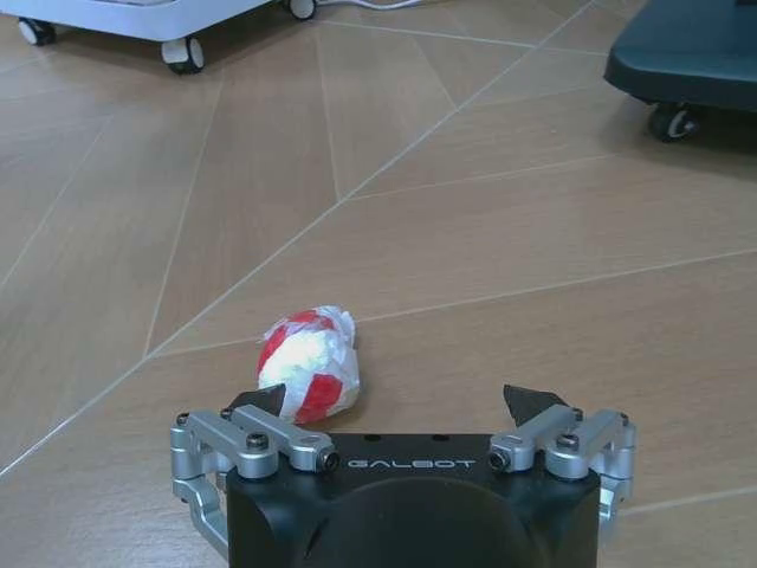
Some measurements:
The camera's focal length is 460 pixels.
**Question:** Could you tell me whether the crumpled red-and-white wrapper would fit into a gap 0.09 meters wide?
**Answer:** Yes

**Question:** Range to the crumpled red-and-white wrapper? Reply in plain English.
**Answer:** Its depth is about 0.229 meters.

